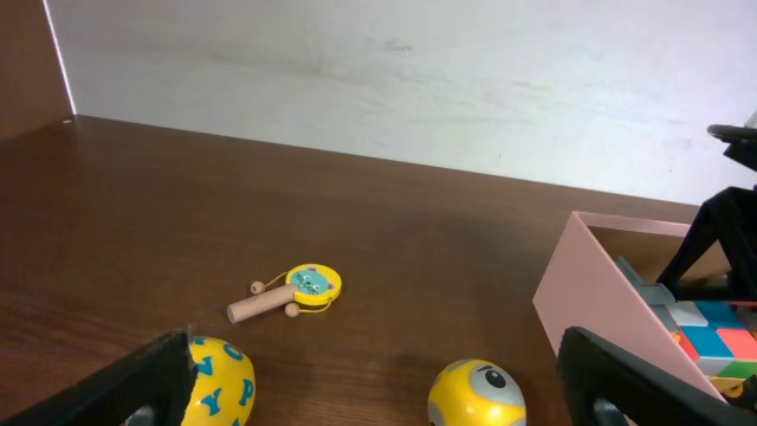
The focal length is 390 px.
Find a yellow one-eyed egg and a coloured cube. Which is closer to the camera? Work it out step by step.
Yellow one-eyed egg: at (474, 395), depth ≈ 21.5 cm
Coloured cube: at (739, 342), depth ≈ 28.1 cm
Depths: 21.5 < 28.1
Closer to the camera: yellow one-eyed egg
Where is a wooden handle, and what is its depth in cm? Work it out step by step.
Pixel: (258, 303)
Edges: (229, 314), (295, 291)
Apparent size = √((295 − 229)² + (314 − 291)²) = 70 px
Physical size ≈ 5.4 cm
Depth = focal length × physical size ÷ apparent size = 390 × 5.4 ÷ 70 = 30.1 cm
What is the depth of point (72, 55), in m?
0.59
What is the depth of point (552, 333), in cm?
32.8
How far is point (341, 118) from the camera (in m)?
0.60
